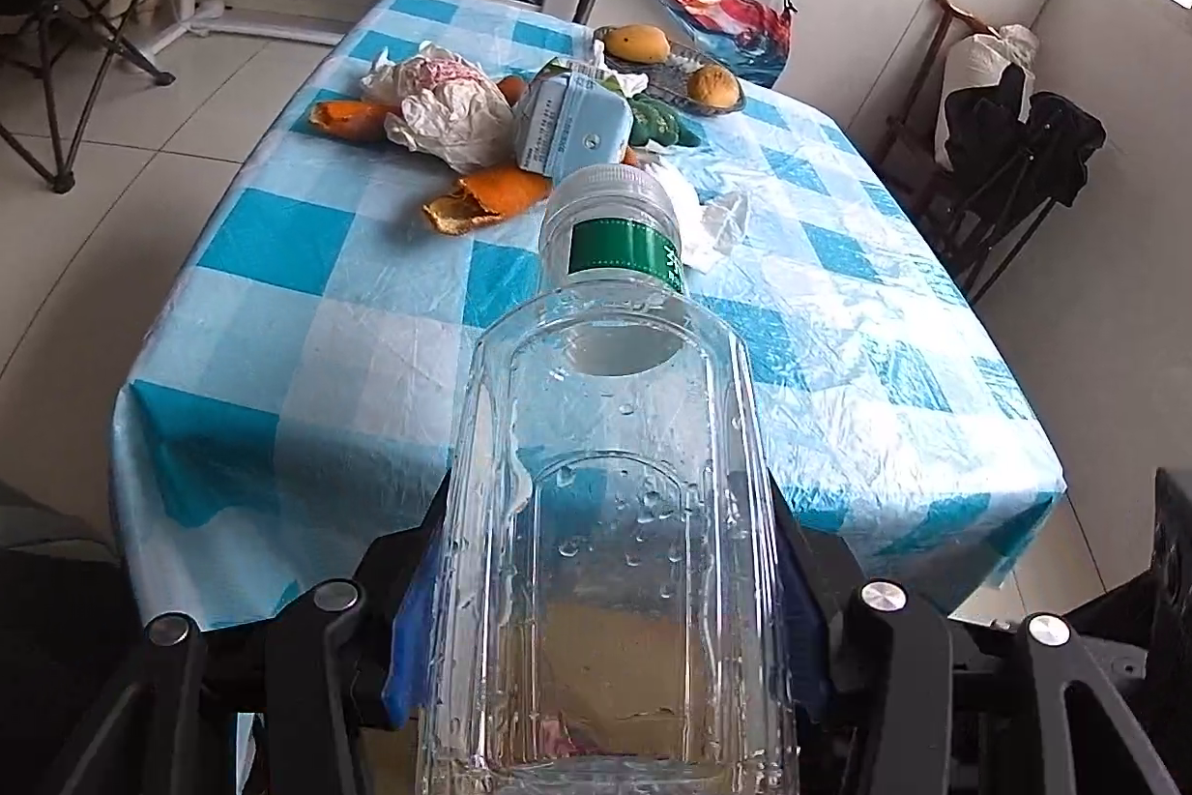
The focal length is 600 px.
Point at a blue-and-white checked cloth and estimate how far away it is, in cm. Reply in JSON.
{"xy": [287, 410], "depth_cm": 16.9}
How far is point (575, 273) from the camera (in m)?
0.130
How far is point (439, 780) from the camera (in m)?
0.061
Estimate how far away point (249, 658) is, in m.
0.064
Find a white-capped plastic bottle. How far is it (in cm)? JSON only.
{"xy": [609, 676], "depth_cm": 7.3}
